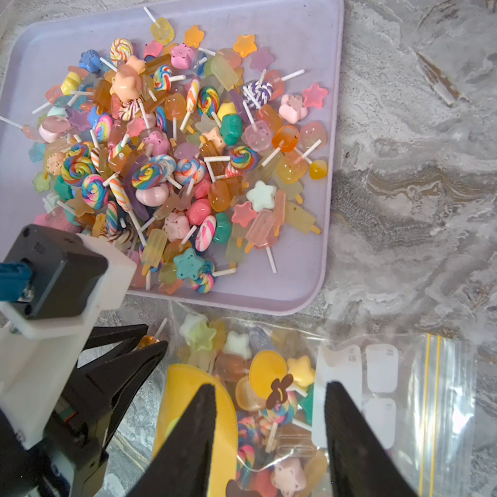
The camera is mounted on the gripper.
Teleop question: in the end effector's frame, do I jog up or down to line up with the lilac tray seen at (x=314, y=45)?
Up.
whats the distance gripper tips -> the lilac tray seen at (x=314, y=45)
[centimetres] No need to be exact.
26 cm.
